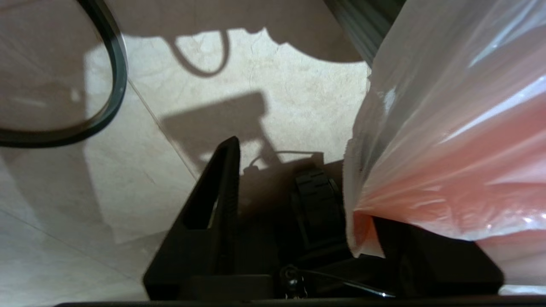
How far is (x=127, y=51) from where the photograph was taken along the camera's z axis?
12.04 inches

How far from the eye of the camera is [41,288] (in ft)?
2.206

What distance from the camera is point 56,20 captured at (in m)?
0.272

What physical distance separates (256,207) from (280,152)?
0.534 ft

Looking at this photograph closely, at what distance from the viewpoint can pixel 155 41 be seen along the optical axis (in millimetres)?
303

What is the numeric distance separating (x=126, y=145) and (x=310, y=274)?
1.013ft

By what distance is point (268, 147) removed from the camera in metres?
0.454

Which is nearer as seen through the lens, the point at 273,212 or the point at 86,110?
the point at 86,110

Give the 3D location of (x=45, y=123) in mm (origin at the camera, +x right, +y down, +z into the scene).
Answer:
(-288, -41, 350)

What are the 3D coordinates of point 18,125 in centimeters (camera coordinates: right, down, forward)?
(-31.8, -3.9, 34.5)

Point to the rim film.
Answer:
[448,149]

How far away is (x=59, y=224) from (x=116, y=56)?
38.0 centimetres

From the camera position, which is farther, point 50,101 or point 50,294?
point 50,294

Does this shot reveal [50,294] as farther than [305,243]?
Yes

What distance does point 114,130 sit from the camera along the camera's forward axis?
0.377 m

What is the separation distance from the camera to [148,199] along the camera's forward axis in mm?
494

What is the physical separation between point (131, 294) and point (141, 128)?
0.607 metres

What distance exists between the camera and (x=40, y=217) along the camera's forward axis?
0.481 m
